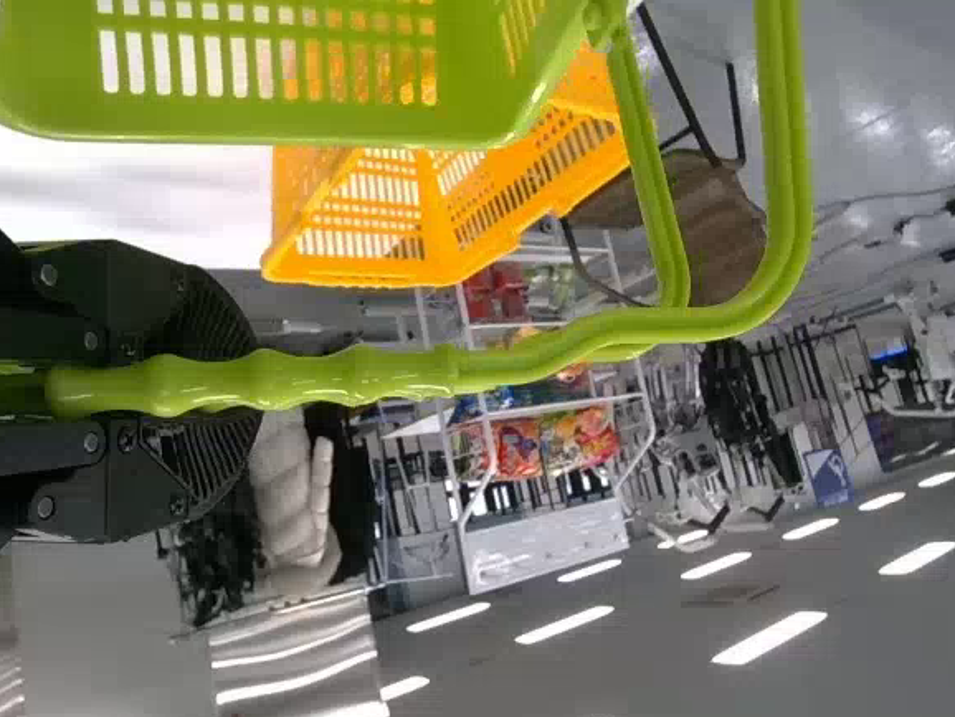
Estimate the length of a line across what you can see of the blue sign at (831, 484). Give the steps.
True size ≈ 55.3 cm
Edge pixels: (822, 450), (837, 504)
Apparent size = √((837 - 822)² + (504 - 450)²) = 56 px
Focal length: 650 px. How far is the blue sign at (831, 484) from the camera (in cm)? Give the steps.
Depth = focal length × true size / apparent size = 650 × 55.3 / 56 = 641.9 cm
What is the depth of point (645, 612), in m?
6.630
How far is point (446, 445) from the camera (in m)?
2.152
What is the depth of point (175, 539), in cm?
340.0
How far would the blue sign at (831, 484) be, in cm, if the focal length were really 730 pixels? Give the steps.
Depth = focal length × true size / apparent size = 730 × 55.3 / 56 = 720.9 cm
